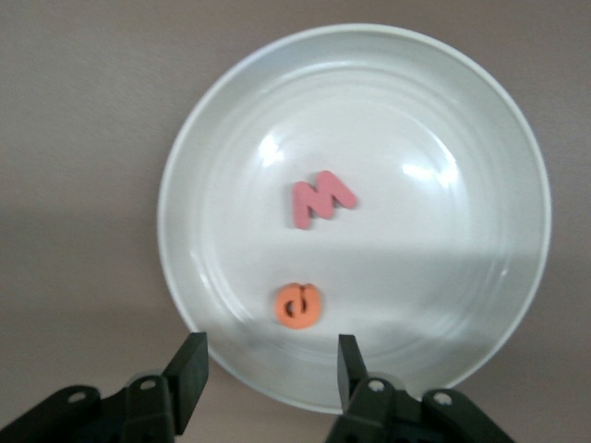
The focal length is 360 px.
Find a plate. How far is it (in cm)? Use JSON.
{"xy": [426, 268], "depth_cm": 20.2}
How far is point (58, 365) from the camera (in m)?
0.21
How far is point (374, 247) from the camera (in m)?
0.20
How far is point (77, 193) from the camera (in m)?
0.20
